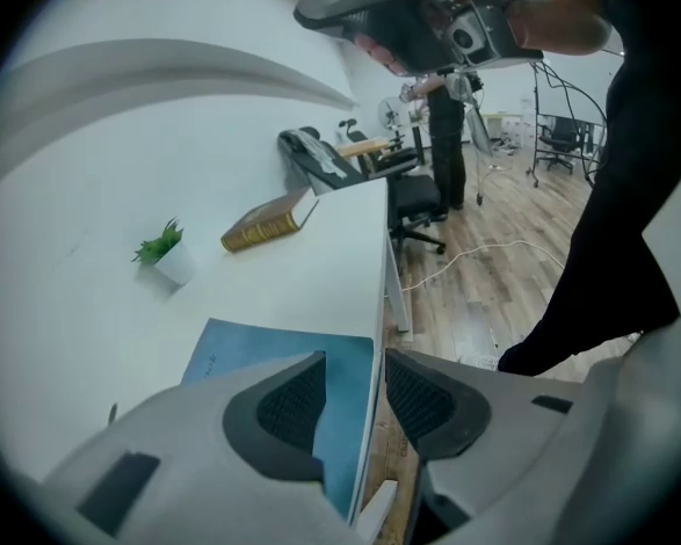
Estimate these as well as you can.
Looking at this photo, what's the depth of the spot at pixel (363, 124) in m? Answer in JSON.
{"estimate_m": 2.374}
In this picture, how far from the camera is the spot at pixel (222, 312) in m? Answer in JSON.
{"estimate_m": 0.251}
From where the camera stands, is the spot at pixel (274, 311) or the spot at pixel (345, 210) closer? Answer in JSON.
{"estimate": "spot at pixel (274, 311)"}
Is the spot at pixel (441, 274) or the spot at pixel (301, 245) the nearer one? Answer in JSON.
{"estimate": "spot at pixel (301, 245)"}
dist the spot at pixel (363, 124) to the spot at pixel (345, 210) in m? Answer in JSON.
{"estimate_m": 3.132}
